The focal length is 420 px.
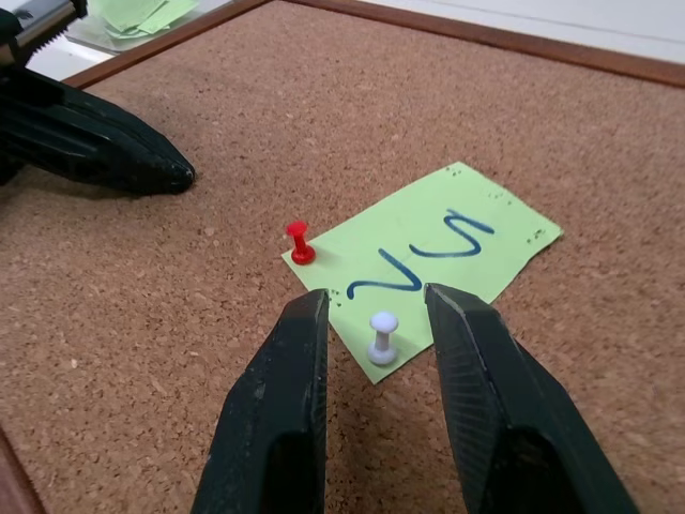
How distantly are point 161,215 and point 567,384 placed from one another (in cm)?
14.4

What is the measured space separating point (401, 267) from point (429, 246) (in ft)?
0.041

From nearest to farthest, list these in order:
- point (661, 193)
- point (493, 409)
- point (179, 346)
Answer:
point (493, 409)
point (179, 346)
point (661, 193)

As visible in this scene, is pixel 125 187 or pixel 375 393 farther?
pixel 125 187

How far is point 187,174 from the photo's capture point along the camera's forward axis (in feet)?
0.542

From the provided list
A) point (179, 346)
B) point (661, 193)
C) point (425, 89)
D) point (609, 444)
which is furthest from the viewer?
point (425, 89)

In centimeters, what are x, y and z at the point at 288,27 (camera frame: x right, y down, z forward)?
(-3.3, -15.0, 27.1)

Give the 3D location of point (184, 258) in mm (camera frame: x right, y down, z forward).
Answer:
(-53, 0, 143)

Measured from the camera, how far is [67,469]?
10.1 centimetres

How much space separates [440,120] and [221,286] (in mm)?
117

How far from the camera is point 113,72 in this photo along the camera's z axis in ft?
0.816

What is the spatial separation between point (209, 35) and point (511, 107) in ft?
0.661

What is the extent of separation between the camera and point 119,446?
0.340 feet

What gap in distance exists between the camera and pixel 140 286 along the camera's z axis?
13.7 cm

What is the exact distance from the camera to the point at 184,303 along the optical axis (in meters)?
0.131

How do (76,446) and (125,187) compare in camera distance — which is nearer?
(76,446)

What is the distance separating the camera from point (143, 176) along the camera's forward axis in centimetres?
15.9

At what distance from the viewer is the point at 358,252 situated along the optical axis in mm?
137

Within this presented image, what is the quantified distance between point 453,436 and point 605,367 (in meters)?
0.049

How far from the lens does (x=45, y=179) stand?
18.4cm

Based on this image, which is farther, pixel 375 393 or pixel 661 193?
pixel 661 193

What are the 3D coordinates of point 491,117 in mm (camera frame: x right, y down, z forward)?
(66, -61, 181)

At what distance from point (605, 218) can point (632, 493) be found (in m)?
0.083
